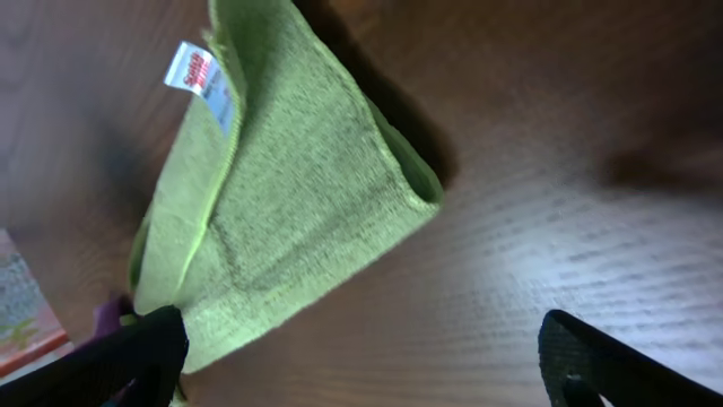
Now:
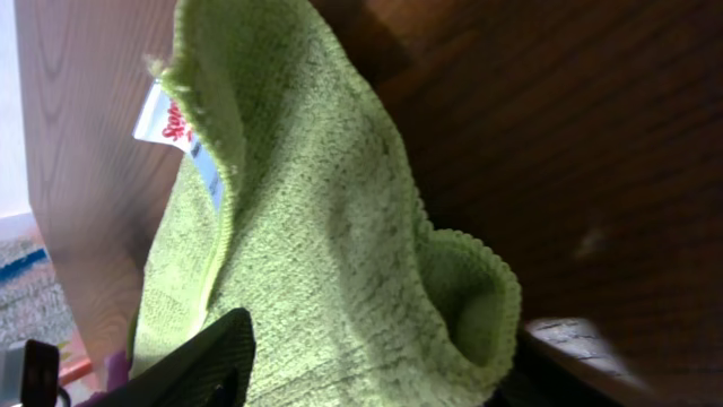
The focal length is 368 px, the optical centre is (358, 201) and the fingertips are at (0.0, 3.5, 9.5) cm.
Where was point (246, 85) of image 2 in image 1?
[241, 48]
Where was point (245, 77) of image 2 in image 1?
[241, 42]
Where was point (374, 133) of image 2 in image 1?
[334, 77]
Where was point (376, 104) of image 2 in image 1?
[333, 58]
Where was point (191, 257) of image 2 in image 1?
[201, 174]
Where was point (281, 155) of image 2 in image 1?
[267, 96]
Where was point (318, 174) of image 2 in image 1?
[295, 108]
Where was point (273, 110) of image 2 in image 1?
[260, 65]
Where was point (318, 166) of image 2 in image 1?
[294, 102]
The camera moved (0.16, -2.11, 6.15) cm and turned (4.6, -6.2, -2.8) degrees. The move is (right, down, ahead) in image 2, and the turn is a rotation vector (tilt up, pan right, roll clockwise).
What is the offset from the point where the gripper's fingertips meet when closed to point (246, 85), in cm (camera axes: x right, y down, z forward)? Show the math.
Same point in image 1: (241, 48)
Lens distortion: small
With the camera's turn undone = (241, 48) rotated by (-4.6, 6.2, 2.8) degrees = (293, 81)
Shift in x = 293 - 246 = 47 px
Pixels from centre = 293 - 358 = -65 px
Depth = (focal length * move right - pixels from centre * move ahead) / shift = (368 * 0.16 - (-65) * 6.15) / 47 = (58.88 - (-399.75)) / 47 = 458.63 / 47 = 9.8 cm
Right of the camera = (x - centre x) * depth / focal length = (246 - 358) * 9.8 / 368 = -3.0 cm
Down from the camera = (y - centre y) * depth / focal length = (85 - 201) * 9.8 / 368 = -3.1 cm
Offset = (right, down, depth) - fingertips = (-3.0, -3.1, 9.8) - (0.0, 3.5, 9.5) = (-3.0, -6.6, 0.3) cm
Is that point where the fingertips would close? no
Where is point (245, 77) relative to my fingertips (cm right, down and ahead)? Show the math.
Same point in image 1: (241, 42)
Lens distortion: small
With the camera's turn undone = (241, 42) rotated by (-4.6, 6.2, 2.8) degrees = (293, 75)
Shift in x = 293 - 245 = 48 px
Pixels from centre = 293 - 358 = -65 px
Depth = (focal length * move right - pixels from centre * move ahead) / shift = (368 * 0.16 - (-65) * 6.15) / 48 = (58.88 - (-399.75)) / 48 = 458.63 / 48 = 9.6 cm
Right of the camera = (x - centre x) * depth / focal length = (245 - 358) * 9.6 / 368 = -2.9 cm
Down from the camera = (y - centre y) * depth / focal length = (77 - 201) * 9.6 / 368 = -3.2 cm
Offset = (right, down, depth) - fingertips = (-2.9, -3.2, 9.6) - (0.0, 3.5, 9.5) = (-2.9, -6.7, 0.1) cm
Is that point where the fingertips would close? no
